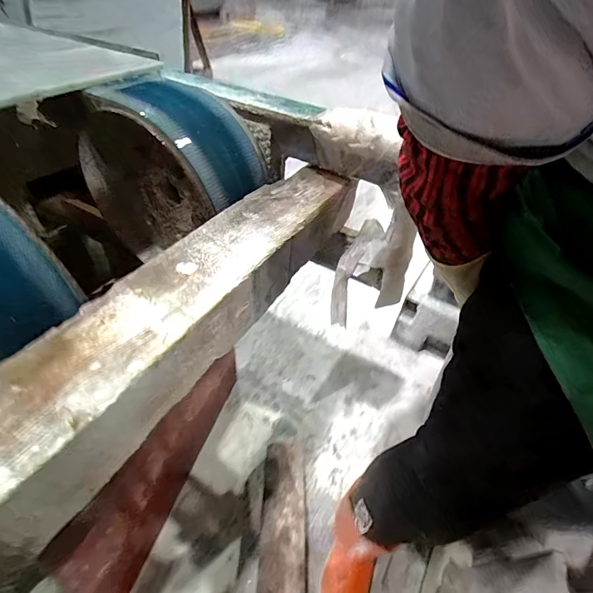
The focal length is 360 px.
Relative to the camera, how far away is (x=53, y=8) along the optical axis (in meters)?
1.478

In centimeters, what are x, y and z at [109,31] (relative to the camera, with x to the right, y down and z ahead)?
(-102.9, -145.9, 197.4)

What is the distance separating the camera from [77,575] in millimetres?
514

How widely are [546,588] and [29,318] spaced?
570mm

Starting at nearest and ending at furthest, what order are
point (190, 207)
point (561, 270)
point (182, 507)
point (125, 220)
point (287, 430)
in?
point (561, 270) < point (190, 207) < point (125, 220) < point (182, 507) < point (287, 430)

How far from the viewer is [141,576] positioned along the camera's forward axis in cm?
67.2

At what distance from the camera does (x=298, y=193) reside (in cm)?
49.6

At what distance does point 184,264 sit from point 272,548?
1.943ft

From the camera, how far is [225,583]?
684 millimetres

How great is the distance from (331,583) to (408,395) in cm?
48.5

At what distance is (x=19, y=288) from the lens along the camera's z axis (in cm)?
30.5

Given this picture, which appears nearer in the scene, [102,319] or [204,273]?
[102,319]

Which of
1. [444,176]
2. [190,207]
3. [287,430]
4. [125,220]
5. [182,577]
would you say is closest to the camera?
[444,176]

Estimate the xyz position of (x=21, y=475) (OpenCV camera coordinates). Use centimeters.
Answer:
(-17.4, 11.3, 22.6)

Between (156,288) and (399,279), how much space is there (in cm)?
37.1

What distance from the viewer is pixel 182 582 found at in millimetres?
678

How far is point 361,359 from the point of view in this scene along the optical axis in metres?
1.073

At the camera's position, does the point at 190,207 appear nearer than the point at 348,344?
Yes

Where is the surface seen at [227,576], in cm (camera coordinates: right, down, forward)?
(-13.4, 54.0, 69.2)

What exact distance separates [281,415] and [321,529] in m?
0.266

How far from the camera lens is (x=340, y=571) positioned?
0.672 metres

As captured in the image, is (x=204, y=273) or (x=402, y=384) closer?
(x=204, y=273)

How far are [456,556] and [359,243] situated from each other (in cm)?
44.6
